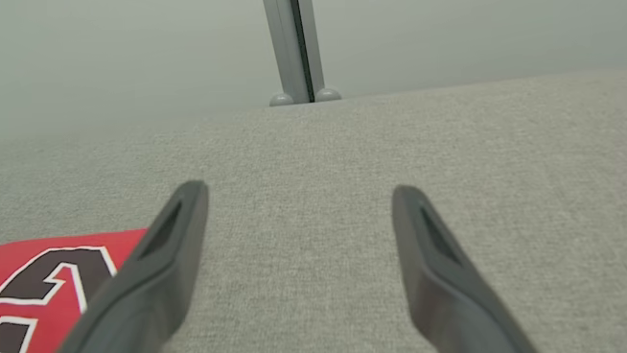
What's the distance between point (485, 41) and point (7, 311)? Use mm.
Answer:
612 mm
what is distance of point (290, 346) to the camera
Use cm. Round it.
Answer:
19 cm
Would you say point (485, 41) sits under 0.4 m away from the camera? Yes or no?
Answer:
No
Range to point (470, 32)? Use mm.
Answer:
619 mm
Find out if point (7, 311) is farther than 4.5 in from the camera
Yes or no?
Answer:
Yes
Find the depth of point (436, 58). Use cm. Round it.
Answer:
65 cm
